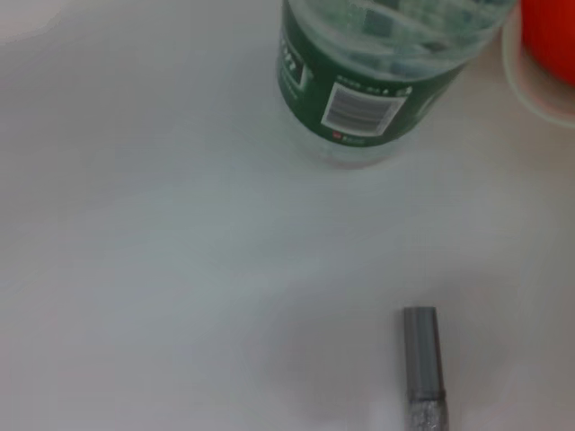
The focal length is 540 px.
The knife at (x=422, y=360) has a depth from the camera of 7.6 in.
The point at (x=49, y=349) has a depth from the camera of 7.8 in.
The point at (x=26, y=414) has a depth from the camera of 7.6 in.
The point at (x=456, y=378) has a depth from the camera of 8.2 in.
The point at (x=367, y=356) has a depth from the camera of 8.1 in.
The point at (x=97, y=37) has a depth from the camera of 8.9 in.
